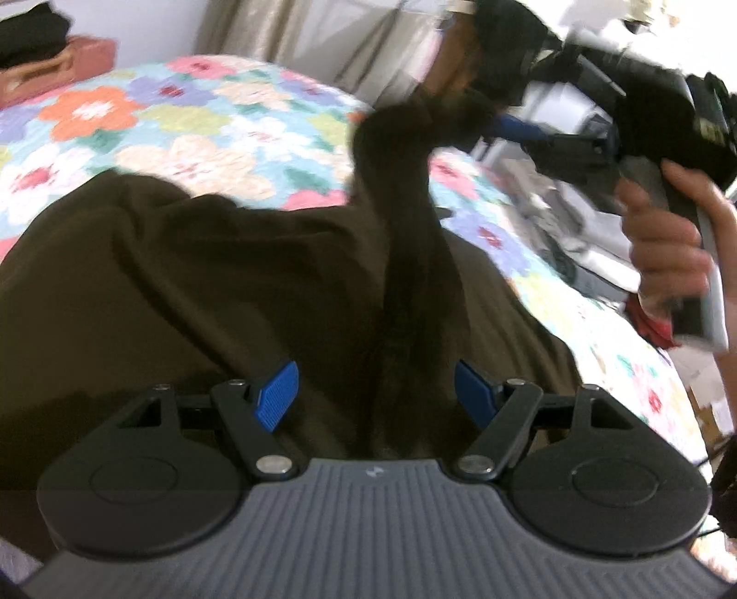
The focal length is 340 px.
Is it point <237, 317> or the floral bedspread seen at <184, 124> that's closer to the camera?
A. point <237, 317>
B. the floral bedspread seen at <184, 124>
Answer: A.
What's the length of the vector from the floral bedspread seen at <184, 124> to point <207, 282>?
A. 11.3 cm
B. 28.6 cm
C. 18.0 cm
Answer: B.
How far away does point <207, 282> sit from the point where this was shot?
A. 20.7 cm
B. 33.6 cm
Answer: A.
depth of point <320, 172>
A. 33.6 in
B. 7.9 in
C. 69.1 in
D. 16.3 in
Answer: D.
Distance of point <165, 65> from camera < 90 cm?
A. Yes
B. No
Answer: A.
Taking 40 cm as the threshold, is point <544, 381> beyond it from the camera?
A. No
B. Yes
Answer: A.
